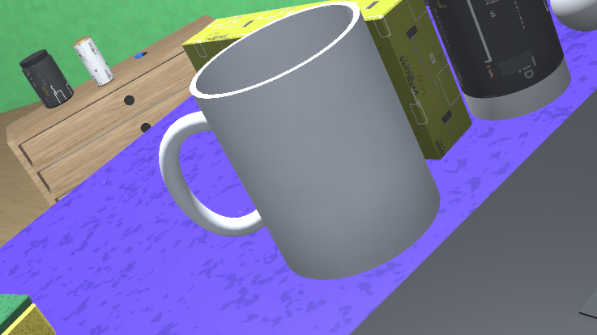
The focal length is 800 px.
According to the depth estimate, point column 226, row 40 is 497 millimeters from the camera.
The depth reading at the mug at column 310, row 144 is 350 millimeters.
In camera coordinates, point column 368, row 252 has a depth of 376 millimeters.
